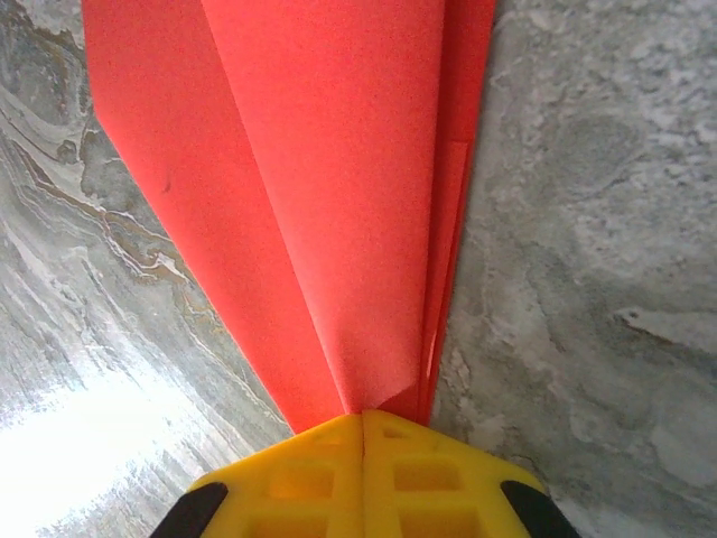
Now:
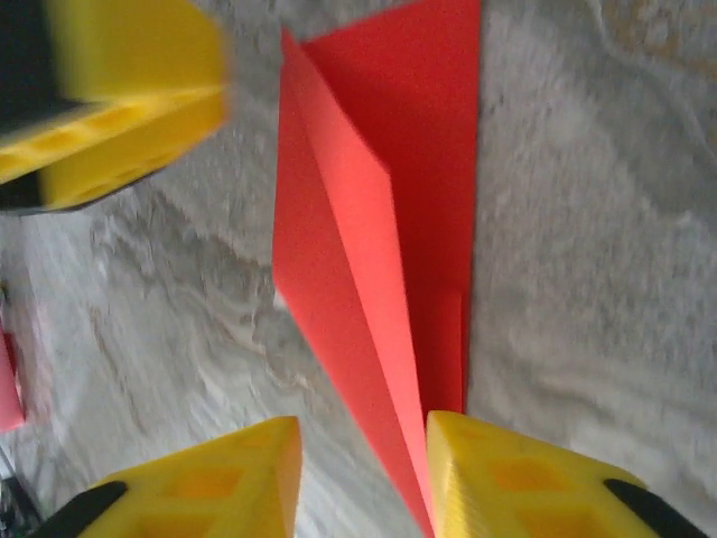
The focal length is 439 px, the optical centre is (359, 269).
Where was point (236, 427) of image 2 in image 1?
[74, 319]
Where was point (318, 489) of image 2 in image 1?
[200, 419]
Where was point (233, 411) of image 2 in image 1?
[66, 296]
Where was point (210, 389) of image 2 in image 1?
[27, 260]
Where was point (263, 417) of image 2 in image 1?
[113, 311]
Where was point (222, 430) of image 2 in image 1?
[57, 322]
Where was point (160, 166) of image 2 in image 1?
out of view
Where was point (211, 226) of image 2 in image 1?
out of view
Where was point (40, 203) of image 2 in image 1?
moved
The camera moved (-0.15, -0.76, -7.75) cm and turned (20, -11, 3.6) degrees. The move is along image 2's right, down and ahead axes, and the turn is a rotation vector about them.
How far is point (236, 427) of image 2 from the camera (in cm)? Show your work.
Same point in image 1: (74, 319)
Lens distortion: small
Without the rotation = (74, 319) rotated by (-20, 11, -3.6) degrees = (167, 490)
Parallax in x = 167 − 236 = -69 px
Pixels from centre = 167 − 359 = -192 px
Depth = (focal length × move right − pixels from centre × move ahead) / parallax = (439 × (-0.15) − (-192) × (-7.75)) / (-69) = (-65.85 − 1488) / (-69) = -1553.85 / (-69) = 22.5 cm
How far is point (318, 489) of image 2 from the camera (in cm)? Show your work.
Same point in image 1: (200, 419)
Lens distortion: small
Without the rotation = (200, 419) rotated by (-20, 11, -3.6) degrees = (284, 617)
Parallax in y = 617 − 489 = 128 px
Pixels from centre = 617 − 269 = 348 px
Depth = (focal length × move down − pixels from centre × move ahead) / parallax = (439 × (-0.76) − 348 × (-7.75)) / 128 = (-333.64 − (-2697)) / 128 = 2363.36 / 128 = 18.5 cm
